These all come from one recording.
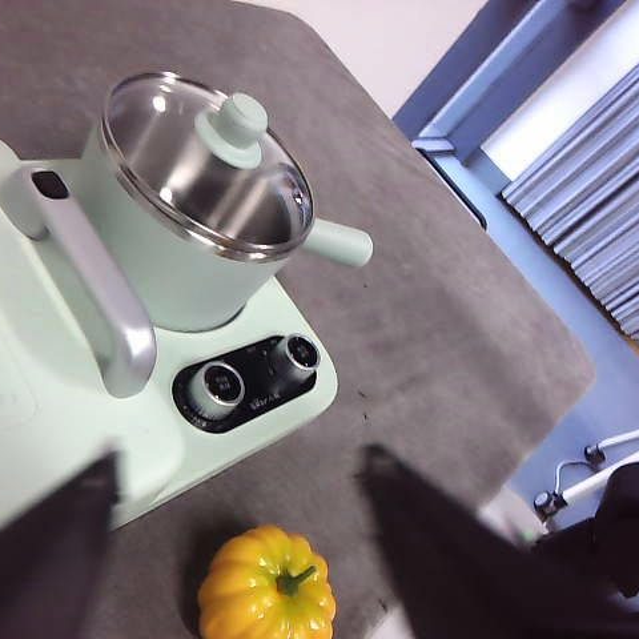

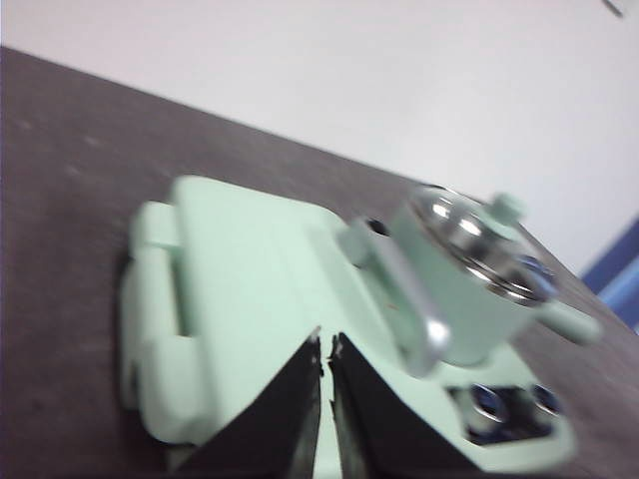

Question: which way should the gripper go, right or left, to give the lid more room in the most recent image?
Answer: left

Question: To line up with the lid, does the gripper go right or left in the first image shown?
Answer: left

